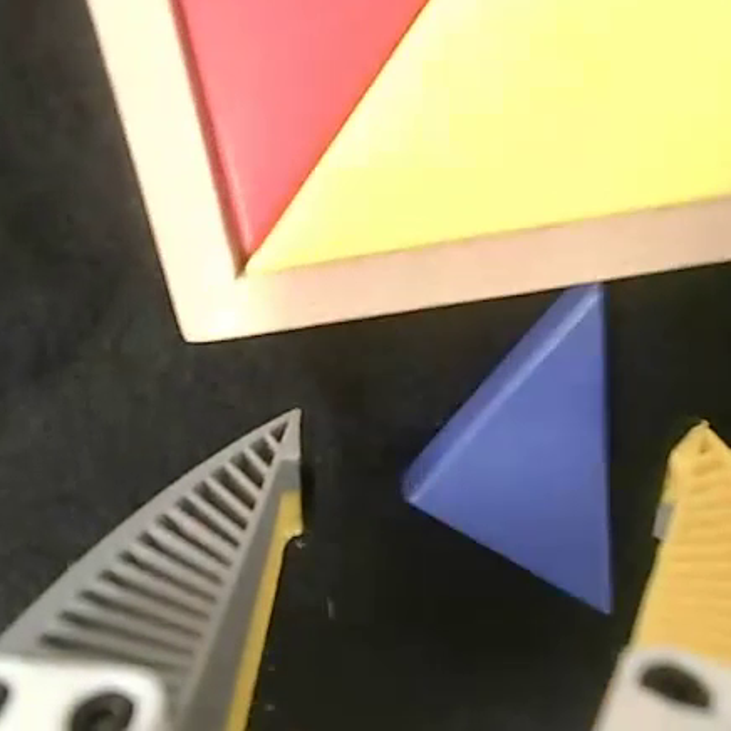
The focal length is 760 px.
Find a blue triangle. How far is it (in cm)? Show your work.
Location: (527, 471)
Edges: (420, 453), (608, 449)
Apparent size = √((608 - 420)² + (453 - 449)²) = 188 px
Real size ≈ 3.2 cm
Distance from the camera = focal length · real size / apparent size = 760 · 3.2 / 188 = 12.9 cm
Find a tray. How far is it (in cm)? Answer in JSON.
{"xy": [503, 270], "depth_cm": 11.7}
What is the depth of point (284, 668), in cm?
15.4
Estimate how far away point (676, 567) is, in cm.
9.2
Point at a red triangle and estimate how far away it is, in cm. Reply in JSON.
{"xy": [302, 27], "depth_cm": 10.3}
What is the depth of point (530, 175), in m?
0.11
